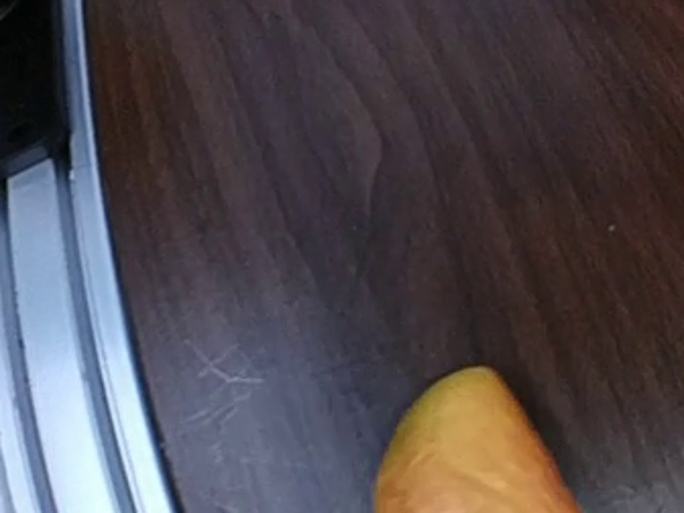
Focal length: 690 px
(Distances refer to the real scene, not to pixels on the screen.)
Euclidean distance the spot at <554, 127> to the spot at <674, 200>: 4.6cm
Euclidean distance the spot at <290, 133> to the spot at <509, 414>: 12.5cm
Euclidean distance the spot at <489, 320> to the spot at <47, 338>: 14.7cm
closer to viewer the spot at <674, 200> vs the spot at <290, 133>: the spot at <674, 200>
the spot at <47, 338> distance from viewpoint: 22.2cm
further back: the spot at <509, 414> or the spot at <489, 320>: the spot at <489, 320>
the spot at <554, 127> camera range: 21.7cm
depth reading for the spot at <457, 39>: 23.6cm
